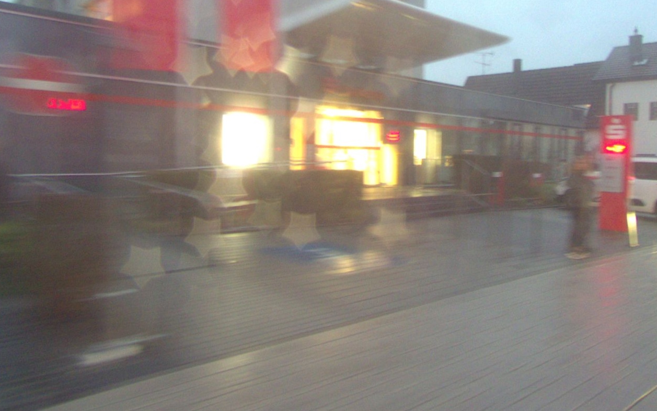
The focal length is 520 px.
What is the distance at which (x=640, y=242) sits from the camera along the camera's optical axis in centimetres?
1016

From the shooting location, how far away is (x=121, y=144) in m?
11.2

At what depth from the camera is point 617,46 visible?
32455mm

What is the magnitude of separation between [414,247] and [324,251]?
5.42 ft

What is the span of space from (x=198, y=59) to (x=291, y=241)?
19.3ft

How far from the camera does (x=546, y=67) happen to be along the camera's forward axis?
34855 millimetres

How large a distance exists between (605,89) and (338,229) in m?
27.5

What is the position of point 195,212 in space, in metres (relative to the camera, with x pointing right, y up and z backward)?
(-2.35, -0.12, -9.16)

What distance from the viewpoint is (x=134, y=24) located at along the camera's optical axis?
12.1 ft

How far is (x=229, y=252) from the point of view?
7385 mm

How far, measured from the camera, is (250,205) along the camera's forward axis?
10.4 metres

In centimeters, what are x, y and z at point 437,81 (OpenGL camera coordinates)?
(386, 423, -1829)

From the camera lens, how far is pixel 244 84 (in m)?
13.1

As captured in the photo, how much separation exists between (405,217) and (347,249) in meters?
4.64

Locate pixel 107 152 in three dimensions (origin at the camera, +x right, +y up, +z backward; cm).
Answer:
(-475, 108, -1101)

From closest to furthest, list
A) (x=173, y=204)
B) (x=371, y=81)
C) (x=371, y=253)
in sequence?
(x=371, y=253) < (x=173, y=204) < (x=371, y=81)

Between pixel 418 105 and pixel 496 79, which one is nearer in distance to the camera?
pixel 418 105

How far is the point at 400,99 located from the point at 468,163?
3.03 metres

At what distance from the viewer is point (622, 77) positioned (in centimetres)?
2897

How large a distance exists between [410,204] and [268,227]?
14.9ft

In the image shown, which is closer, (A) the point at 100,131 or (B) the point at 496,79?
(A) the point at 100,131

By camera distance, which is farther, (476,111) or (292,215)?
(476,111)

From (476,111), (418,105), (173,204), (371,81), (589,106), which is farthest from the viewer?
(589,106)
